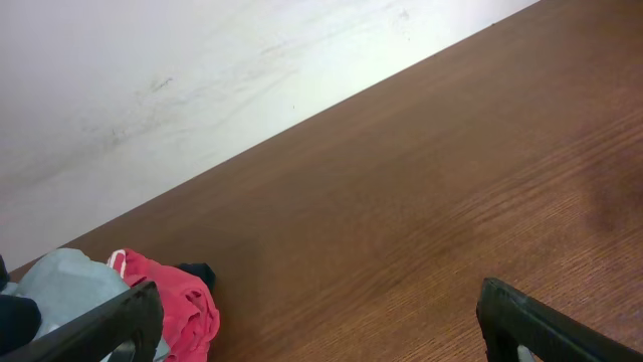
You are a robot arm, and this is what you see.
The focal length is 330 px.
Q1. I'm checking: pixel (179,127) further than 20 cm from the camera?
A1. Yes

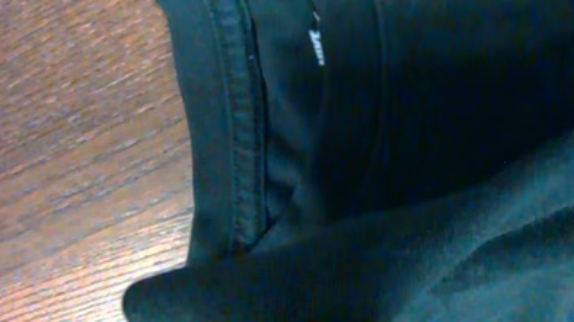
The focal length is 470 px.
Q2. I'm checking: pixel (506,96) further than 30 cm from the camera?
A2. No

